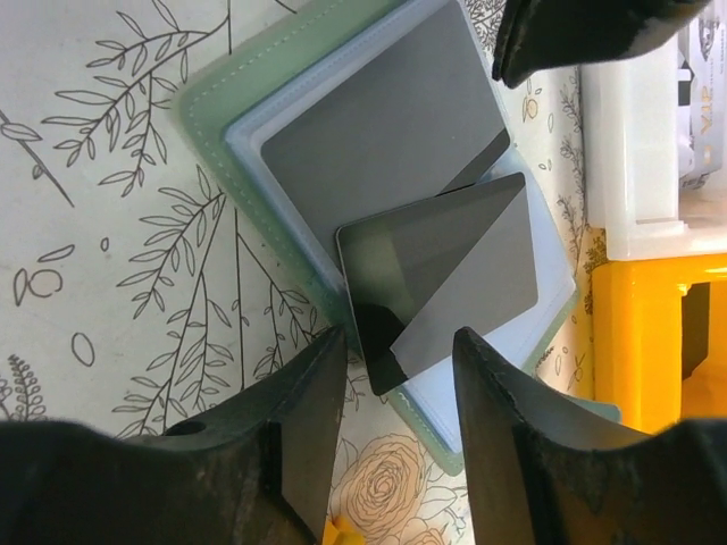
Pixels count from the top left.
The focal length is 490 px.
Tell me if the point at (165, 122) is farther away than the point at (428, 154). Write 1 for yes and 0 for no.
0
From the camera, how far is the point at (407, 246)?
15.3 cm
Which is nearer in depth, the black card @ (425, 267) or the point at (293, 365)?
the point at (293, 365)
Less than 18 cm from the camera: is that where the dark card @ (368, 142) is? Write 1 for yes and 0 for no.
1
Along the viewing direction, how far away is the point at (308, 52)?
13.8 cm
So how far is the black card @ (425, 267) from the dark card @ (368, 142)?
4.3 cm
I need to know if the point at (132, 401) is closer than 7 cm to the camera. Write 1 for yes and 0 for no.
0
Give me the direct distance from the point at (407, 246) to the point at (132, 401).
8.6 cm
